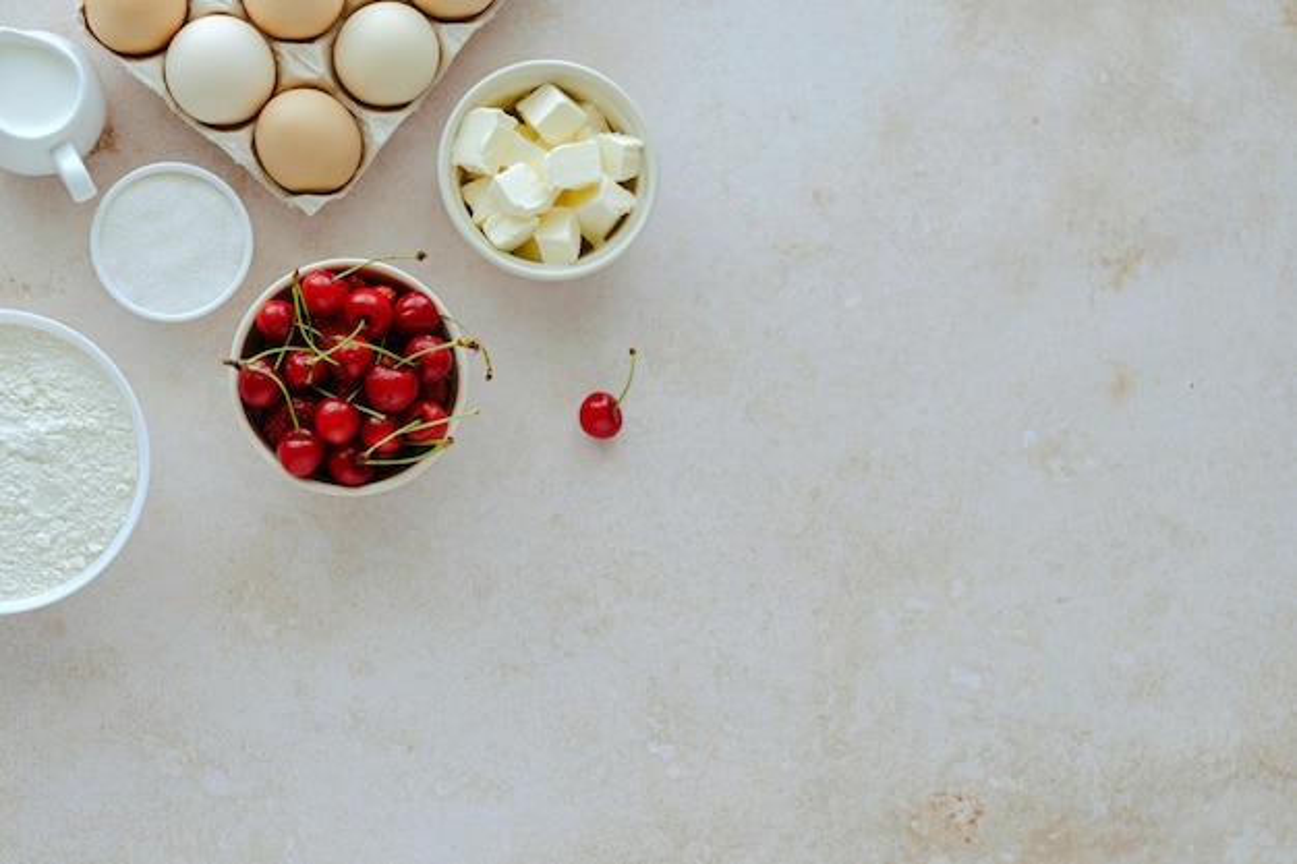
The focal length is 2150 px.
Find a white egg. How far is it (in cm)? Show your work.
Pixel: (220, 69)
Edges: (183, 27), (255, 114)
Size in the image = √((255 − 183)² + (114 − 27)²) = 113 px
Physical size ≈ 4.7 cm
Depth = focal length × physical size ÷ size in the image = 2150 × 4.7 ÷ 113 = 89.4 cm
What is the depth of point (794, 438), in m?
0.987
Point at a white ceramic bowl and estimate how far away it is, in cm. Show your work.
Pixel: (249, 347)
Edges: (338, 494), (353, 257)
Size in the image = √((353 − 338)² + (494 − 257)²) = 237 px
Physical size ≈ 9.8 cm
Depth = focal length × physical size ÷ size in the image = 2150 × 9.8 ÷ 237 = 88.9 cm
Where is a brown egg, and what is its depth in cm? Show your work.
Pixel: (307, 141)
Edges: (262, 108), (355, 175)
Size in the image = √((355 − 262)² + (175 − 108)²) = 115 px
Physical size ≈ 4.8 cm
Depth = focal length × physical size ÷ size in the image = 2150 × 4.8 ÷ 115 = 89.7 cm
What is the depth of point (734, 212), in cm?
97.8
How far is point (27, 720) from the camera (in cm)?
95.0
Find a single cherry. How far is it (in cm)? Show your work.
Pixel: (606, 409)
Edges: (589, 434), (635, 351)
Size in the image = √((635 − 589)² + (434 − 351)²) = 95 px
Physical size ≈ 4.2 cm
Depth = focal length × physical size ÷ size in the image = 2150 × 4.2 ÷ 95 = 95.1 cm
